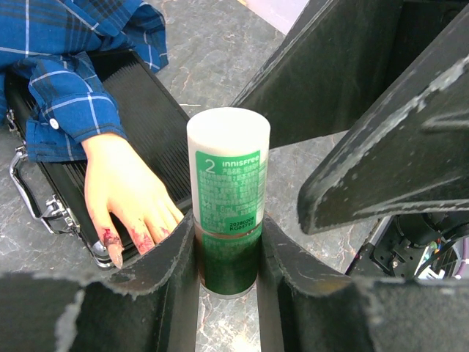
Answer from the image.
Edge to edge, how wide is the small bottle located at <227, 130>?
21 millimetres.
Compute the depth of the small bottle located at <227, 130> in camera coordinates.
83 millimetres.
